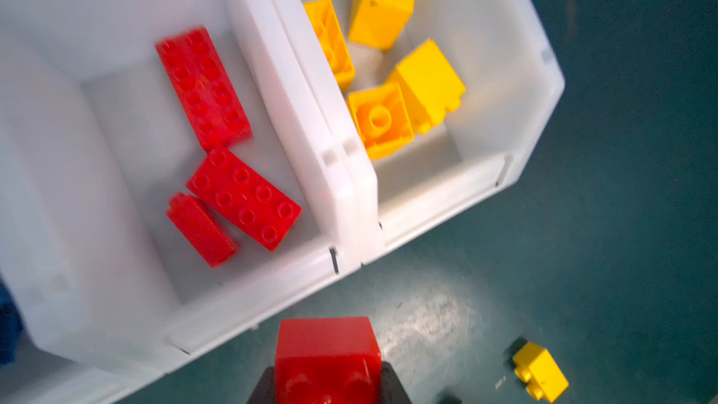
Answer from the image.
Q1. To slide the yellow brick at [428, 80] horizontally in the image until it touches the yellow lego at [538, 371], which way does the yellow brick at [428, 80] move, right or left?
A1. right

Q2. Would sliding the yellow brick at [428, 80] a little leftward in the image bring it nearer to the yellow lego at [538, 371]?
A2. no

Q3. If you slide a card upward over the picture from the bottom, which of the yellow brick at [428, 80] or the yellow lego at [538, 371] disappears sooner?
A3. the yellow lego

